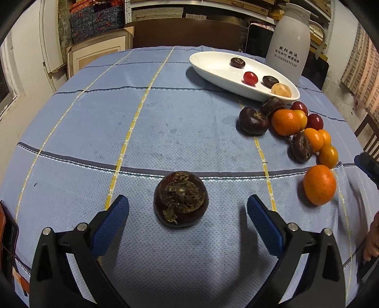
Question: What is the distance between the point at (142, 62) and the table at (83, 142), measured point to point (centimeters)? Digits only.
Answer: 31.4

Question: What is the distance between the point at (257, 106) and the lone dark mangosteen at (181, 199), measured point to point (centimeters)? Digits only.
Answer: 21.0

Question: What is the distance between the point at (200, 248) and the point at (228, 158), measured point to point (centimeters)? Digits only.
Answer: 9.5

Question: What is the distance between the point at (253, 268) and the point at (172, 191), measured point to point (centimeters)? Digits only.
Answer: 9.6

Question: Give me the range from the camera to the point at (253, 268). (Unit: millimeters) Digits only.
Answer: 85

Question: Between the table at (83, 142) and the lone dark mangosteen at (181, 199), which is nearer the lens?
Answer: lone dark mangosteen

